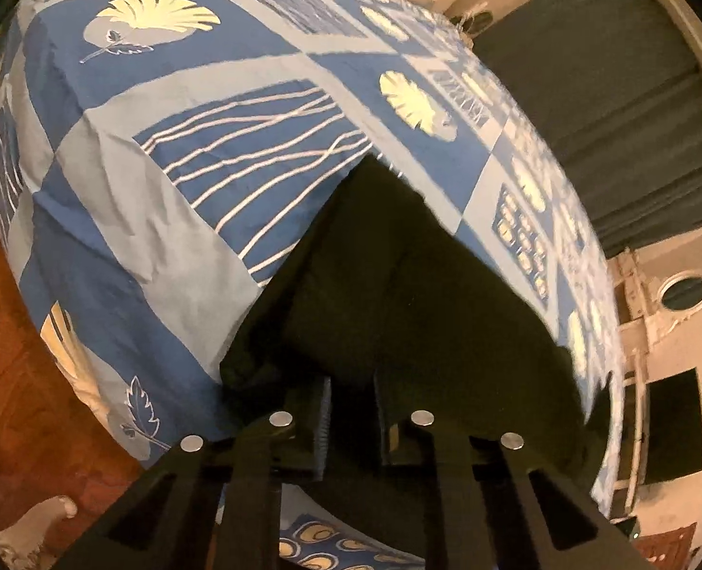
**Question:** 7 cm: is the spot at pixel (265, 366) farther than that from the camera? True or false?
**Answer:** true

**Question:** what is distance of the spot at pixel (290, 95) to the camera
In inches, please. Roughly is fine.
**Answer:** 7 in

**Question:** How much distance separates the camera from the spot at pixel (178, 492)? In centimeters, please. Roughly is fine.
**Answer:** 4 cm

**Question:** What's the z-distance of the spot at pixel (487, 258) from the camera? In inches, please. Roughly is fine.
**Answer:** 10 in

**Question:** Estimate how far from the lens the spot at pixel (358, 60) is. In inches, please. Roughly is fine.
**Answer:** 11 in

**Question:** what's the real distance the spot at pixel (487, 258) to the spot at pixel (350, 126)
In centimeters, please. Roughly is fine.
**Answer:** 18 cm

